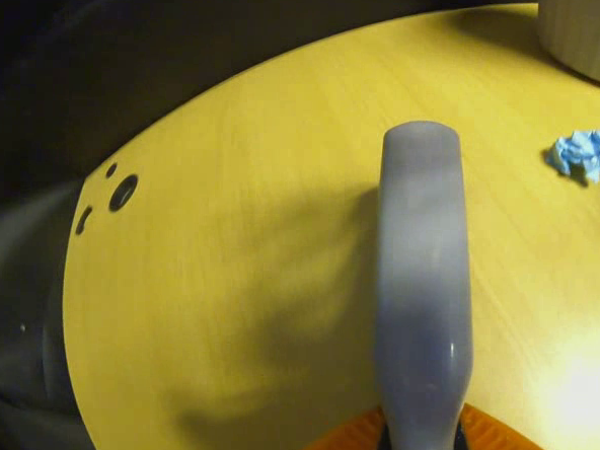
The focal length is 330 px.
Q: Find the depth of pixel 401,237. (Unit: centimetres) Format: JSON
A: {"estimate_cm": 10.9}
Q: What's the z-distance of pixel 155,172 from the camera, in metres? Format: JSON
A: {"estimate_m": 0.332}
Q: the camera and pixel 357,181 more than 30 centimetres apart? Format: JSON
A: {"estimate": false}
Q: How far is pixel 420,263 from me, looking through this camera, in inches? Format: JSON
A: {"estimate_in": 4.0}
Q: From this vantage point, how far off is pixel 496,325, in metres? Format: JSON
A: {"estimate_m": 0.130}
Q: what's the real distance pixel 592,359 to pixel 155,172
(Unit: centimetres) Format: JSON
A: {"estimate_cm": 40.9}
